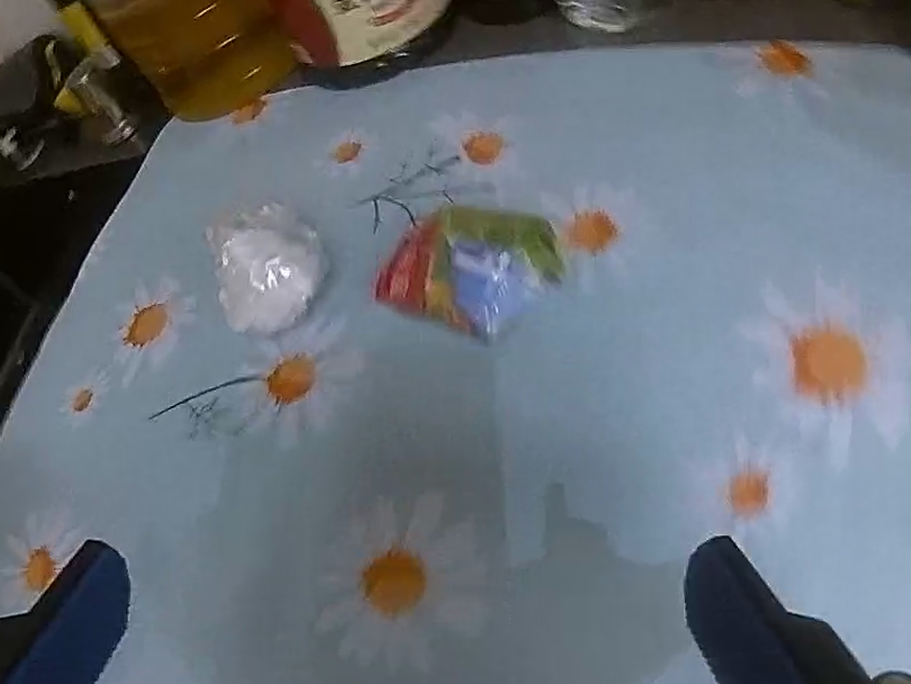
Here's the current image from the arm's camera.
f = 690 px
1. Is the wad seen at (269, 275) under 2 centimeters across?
no
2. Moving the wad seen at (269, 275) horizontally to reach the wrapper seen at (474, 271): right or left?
right
